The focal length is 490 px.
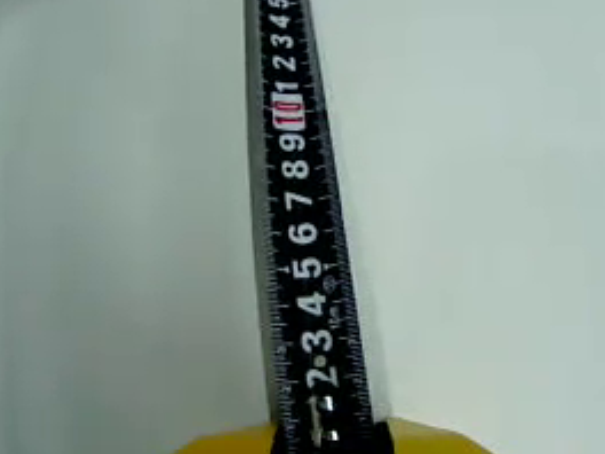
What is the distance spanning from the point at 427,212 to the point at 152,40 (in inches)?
4.83

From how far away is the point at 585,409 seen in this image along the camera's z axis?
0.406 ft

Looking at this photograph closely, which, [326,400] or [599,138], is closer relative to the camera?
[326,400]

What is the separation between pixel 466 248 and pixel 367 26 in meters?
0.09

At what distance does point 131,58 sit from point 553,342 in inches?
7.07

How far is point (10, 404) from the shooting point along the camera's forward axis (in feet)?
0.44

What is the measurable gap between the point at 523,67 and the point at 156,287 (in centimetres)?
15.0

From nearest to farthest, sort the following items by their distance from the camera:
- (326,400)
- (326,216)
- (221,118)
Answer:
(326,400)
(326,216)
(221,118)

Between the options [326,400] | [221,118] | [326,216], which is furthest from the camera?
[221,118]

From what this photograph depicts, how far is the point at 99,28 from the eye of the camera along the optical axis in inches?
7.07

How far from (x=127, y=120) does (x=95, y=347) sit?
0.262 feet

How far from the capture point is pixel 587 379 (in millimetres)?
127

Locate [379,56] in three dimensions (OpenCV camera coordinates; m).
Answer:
(0.027, -0.061, 0.165)

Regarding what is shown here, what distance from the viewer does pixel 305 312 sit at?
5.07 inches

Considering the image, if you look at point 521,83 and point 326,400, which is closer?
point 326,400

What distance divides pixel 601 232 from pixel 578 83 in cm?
5.9

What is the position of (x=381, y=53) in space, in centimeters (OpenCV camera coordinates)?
(2.8, -6.2, 16.5)

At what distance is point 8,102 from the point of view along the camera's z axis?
0.17 meters

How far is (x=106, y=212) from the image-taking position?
15.4cm

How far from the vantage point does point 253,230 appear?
148 millimetres

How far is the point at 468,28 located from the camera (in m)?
0.17

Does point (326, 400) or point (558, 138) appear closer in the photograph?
point (326, 400)

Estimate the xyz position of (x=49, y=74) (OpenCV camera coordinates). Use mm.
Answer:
(-105, -61, 174)
